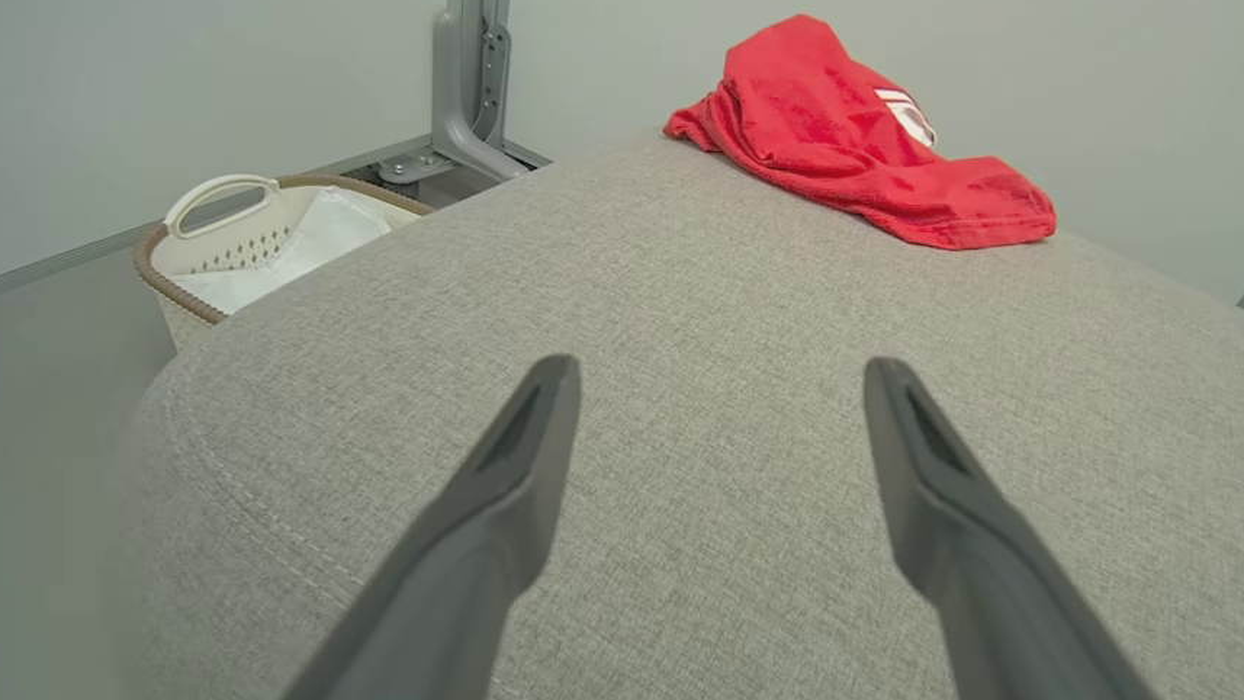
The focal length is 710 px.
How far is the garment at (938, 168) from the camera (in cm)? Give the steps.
Physical span ≈ 23.6 cm
Edge pixels: (724, 69), (1055, 222)
Span in pixels = √((1055 − 724)² + (222 − 69)²) = 365 px
Distance from the camera = focal length × physical span / span in pixels = 710 × 23.6 / 365 = 45.9 cm
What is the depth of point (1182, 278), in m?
0.748
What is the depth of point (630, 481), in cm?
23.6
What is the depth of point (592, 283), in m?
0.311
